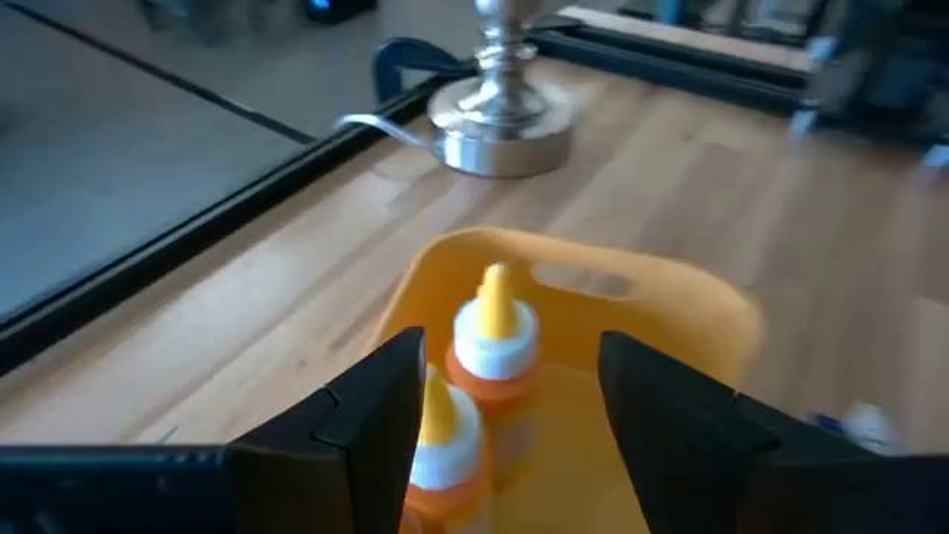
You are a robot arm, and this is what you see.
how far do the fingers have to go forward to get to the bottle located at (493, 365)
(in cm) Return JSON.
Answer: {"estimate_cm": 4.1}
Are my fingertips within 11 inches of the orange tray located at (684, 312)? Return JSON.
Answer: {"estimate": true}
